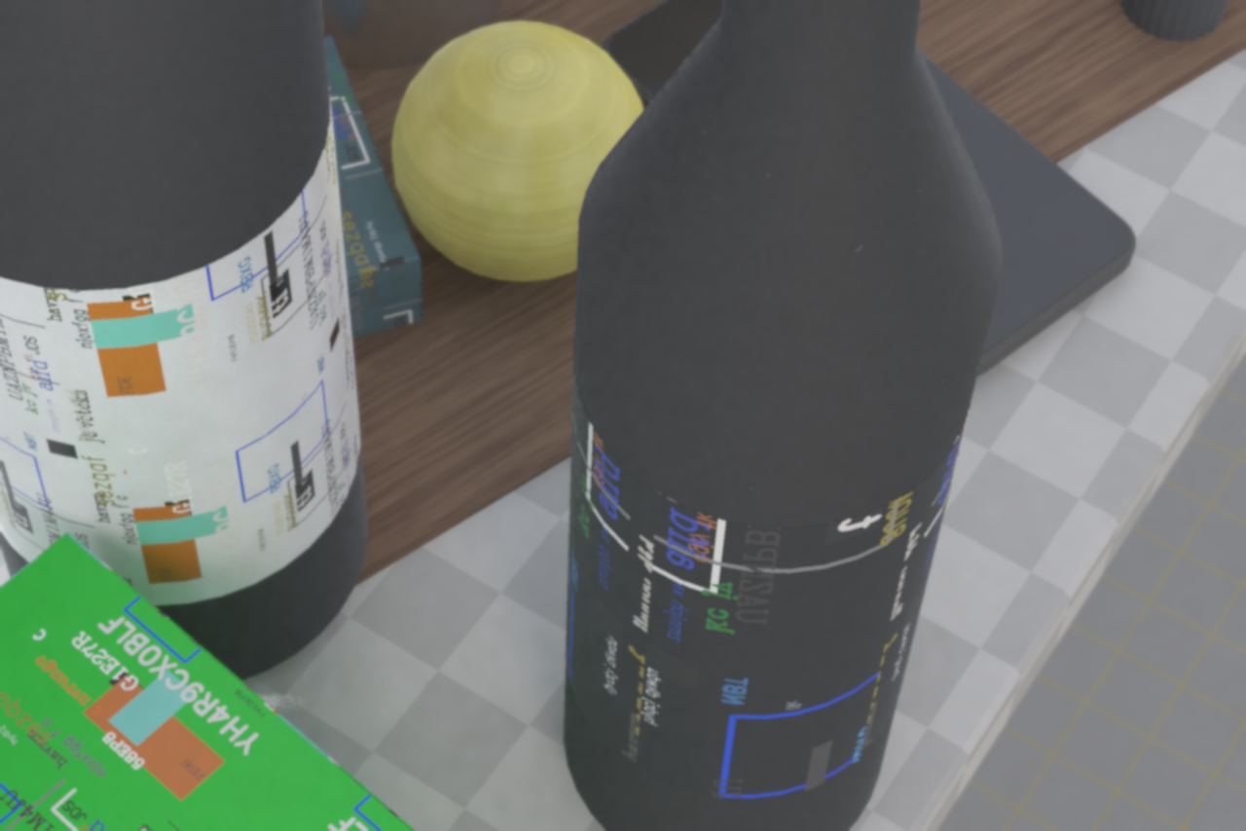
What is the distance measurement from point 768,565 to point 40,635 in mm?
157

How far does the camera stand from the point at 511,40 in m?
0.65

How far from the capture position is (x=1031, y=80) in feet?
2.42

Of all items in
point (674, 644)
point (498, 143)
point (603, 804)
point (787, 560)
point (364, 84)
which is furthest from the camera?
point (364, 84)

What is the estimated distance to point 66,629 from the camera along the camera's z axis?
1.764 feet

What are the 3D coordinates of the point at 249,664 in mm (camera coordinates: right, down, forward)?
(-88, 59, 615)

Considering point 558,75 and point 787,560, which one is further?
point 558,75

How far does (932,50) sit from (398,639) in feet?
0.79

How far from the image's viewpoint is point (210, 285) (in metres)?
0.50

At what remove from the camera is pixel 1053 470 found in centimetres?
66.3

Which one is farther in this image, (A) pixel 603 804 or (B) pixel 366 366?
(B) pixel 366 366

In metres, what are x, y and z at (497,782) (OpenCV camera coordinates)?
(-0.029, 0.086, 0.608)

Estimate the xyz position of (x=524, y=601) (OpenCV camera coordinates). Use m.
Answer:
(-0.024, 0.046, 0.636)

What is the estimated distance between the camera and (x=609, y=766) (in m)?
0.57

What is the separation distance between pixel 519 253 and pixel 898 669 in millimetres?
162

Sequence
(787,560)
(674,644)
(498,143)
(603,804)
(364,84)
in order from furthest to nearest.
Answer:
(364,84)
(498,143)
(603,804)
(674,644)
(787,560)

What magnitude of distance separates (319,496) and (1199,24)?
1.018 ft

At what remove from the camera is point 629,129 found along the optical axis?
460 mm

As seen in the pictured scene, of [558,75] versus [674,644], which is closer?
[674,644]

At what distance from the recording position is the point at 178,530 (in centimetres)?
56.0

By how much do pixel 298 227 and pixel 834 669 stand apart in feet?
0.45

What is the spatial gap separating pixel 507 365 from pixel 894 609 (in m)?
0.19

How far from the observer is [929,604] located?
639mm
